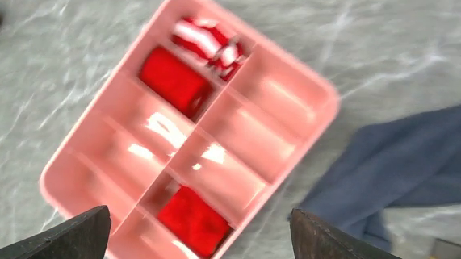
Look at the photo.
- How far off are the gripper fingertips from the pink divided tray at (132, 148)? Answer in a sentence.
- The distance from the fingertips to the pink divided tray is 33.0 centimeters.
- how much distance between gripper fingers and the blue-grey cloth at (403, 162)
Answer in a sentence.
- The blue-grey cloth sits 32.6 centimeters from the gripper's fingertips.
